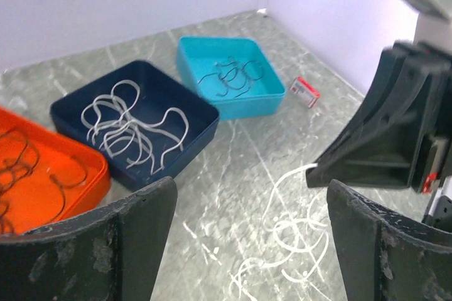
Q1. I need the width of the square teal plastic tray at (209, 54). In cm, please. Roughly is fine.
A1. Approximately 20 centimeters.

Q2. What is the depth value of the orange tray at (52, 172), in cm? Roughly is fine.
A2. Approximately 37 centimeters.

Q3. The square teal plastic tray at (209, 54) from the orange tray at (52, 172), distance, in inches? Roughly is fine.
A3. Approximately 15 inches.

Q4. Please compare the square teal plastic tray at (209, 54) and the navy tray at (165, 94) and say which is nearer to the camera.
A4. The navy tray.

